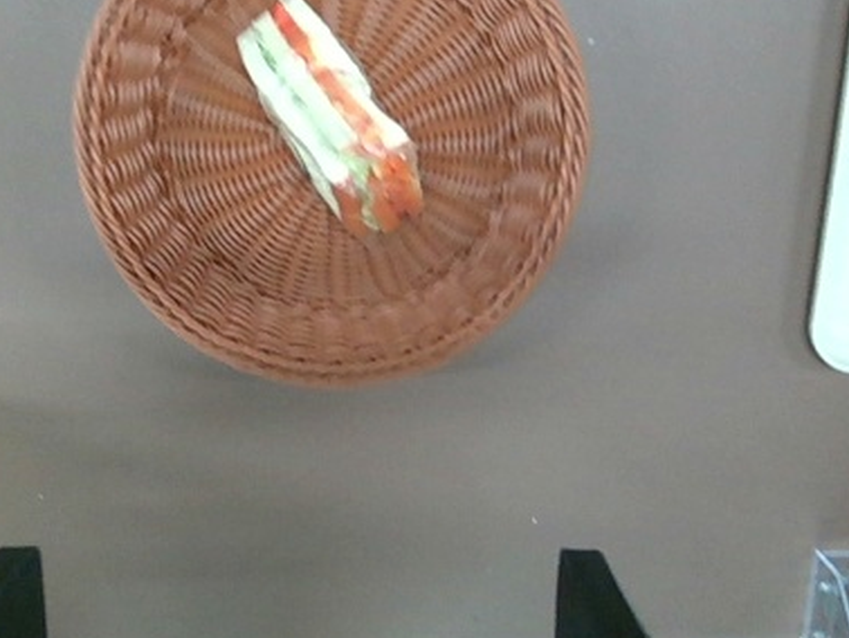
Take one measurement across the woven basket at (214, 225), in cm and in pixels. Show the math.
Real span: about 29.0 cm
Edges: (79, 169), (583, 80)
Span in the image = sqrt((583 - 79)^2 + (169 - 80)^2) = 512 px
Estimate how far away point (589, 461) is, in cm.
60.5
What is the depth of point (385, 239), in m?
0.554
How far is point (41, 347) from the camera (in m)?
0.586
